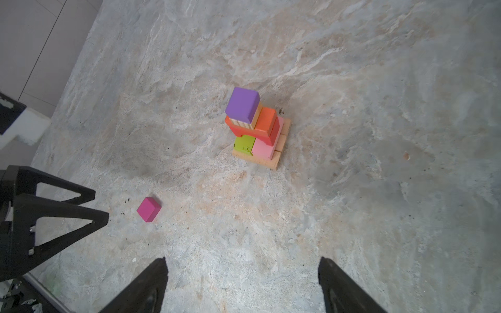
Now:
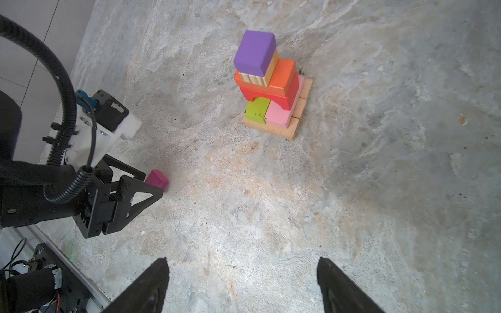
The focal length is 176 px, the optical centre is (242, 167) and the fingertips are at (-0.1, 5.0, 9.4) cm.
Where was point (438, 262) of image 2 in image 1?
[398, 273]
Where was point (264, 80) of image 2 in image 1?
[251, 126]
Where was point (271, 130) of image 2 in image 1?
[257, 162]
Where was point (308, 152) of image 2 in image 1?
[290, 180]
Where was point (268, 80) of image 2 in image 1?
[254, 125]
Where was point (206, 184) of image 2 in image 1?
[198, 210]
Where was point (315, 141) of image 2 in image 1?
[295, 171]
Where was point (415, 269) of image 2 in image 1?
[381, 281]
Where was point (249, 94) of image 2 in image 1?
[238, 132]
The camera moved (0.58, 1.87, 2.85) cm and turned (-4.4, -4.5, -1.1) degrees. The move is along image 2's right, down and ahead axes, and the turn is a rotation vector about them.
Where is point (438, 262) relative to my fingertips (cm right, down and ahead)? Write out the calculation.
Same point in image 1: (398, 273)
Lens distortion: small, but non-square pixels can throw off triangulation
Depth by eye: about 17.1 cm
Right of the camera: about 19.3 cm
Down from the camera: about 8.5 cm
From the fingertips = (right, down, depth) - fingertips = (19.3, 8.5, 17.1) - (-0.1, 5.0, 9.4) = (19.4, 3.5, 7.7) cm
If I closed now, would that point be between the fingertips? no
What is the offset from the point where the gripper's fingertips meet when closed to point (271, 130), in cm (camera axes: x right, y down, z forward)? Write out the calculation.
Same point in image 1: (257, 162)
Lens distortion: small, but non-square pixels can throw off triangulation
Depth by eye: about 23.4 cm
Right of the camera: about 3.9 cm
Down from the camera: about -4.6 cm
From the fingertips = (right, down, depth) - fingertips = (3.9, -4.6, 23.4) - (-0.1, 5.0, 9.4) = (4.0, -9.6, 14.0) cm
If I closed now, would that point be between the fingertips? no
